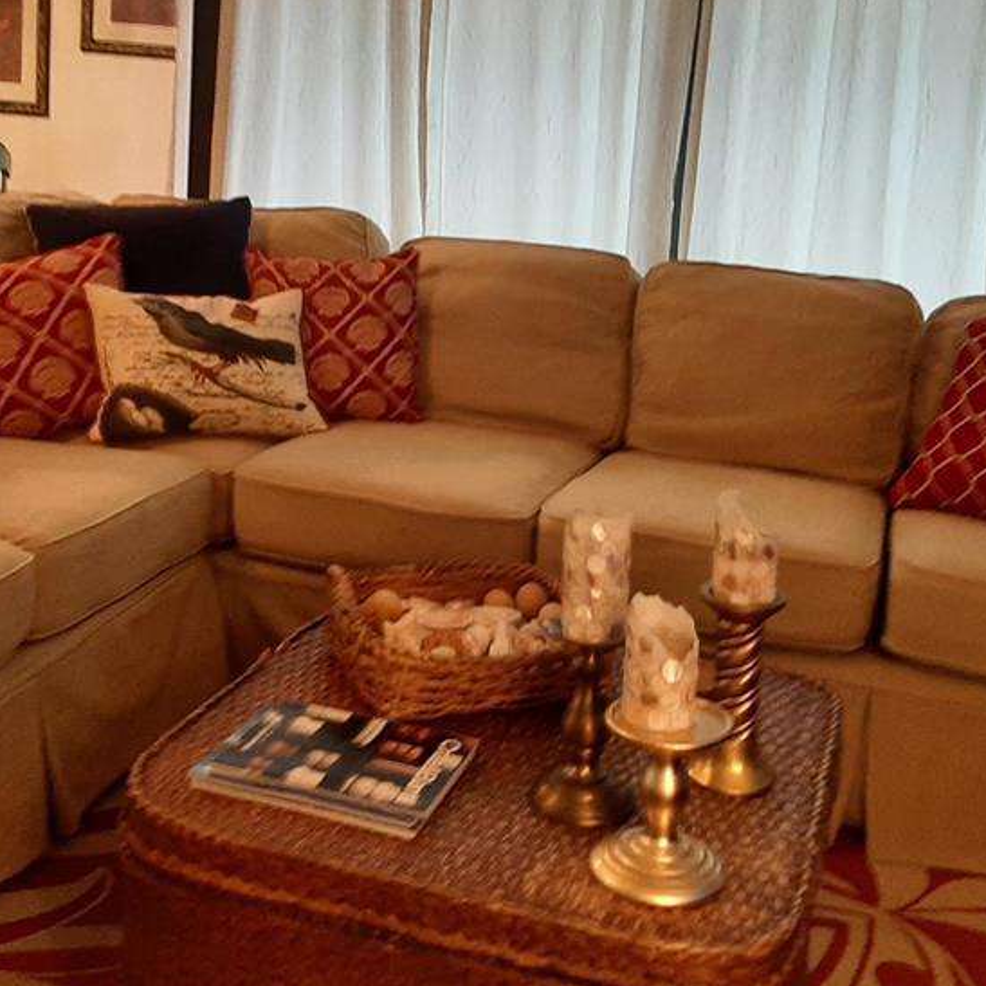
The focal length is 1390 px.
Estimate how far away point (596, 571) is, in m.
1.50
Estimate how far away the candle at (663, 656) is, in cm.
144.1
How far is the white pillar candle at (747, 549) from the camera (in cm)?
164.2
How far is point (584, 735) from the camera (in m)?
1.51
